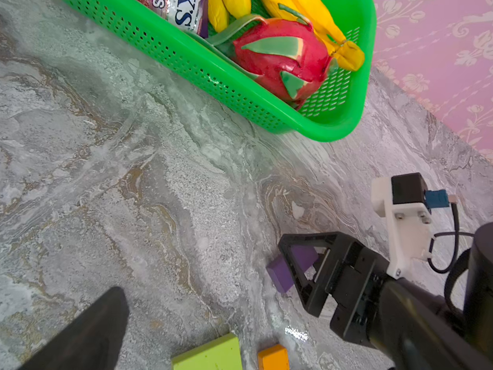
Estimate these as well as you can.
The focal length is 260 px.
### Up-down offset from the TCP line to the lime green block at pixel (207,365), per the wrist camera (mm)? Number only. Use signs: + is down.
174

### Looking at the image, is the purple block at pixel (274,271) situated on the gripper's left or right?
right

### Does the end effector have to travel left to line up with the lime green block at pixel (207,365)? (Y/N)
Y

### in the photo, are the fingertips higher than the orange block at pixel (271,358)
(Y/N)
Y

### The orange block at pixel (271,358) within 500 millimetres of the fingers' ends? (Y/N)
Y

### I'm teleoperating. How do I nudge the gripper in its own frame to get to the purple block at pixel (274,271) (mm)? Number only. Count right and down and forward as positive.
[22, 149, 133]

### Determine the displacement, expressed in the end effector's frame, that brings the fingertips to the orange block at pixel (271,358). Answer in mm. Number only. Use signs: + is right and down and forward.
[17, 199, 80]

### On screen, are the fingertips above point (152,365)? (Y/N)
Y

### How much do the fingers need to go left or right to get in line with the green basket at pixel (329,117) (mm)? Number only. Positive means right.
86

